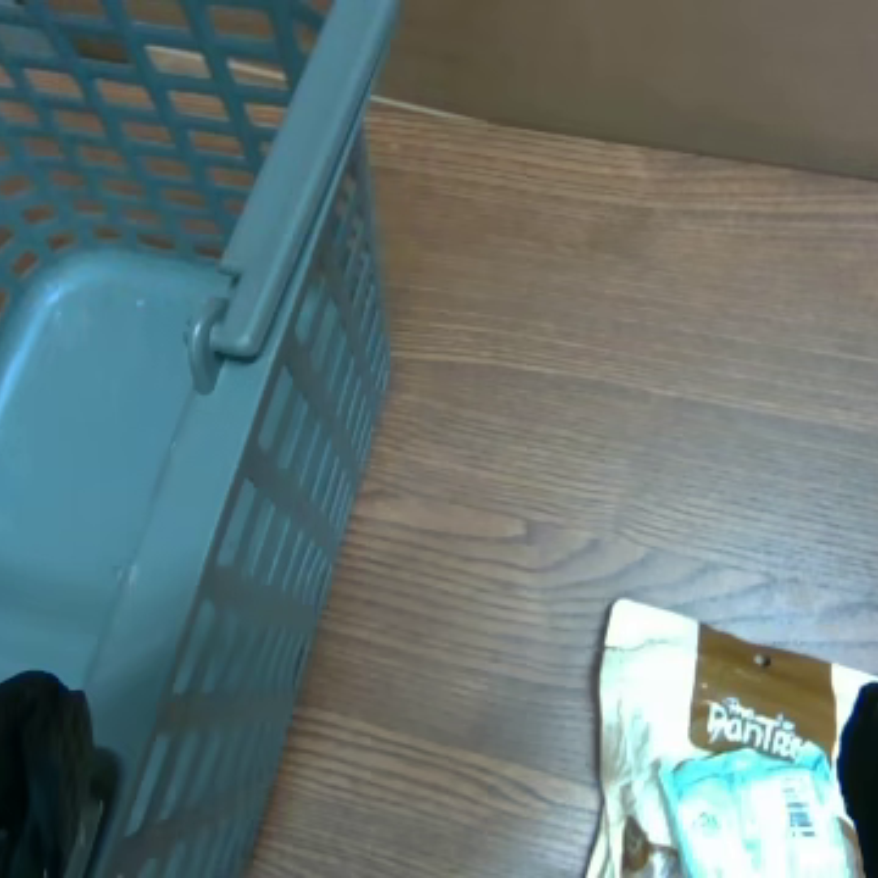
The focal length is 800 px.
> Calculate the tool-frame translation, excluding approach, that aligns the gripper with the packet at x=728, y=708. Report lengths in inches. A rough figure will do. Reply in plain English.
The alignment correction needed for the packet at x=728, y=708 in gripper coordinates is 5 in right and 8 in down.
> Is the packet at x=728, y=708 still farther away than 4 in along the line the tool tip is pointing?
yep
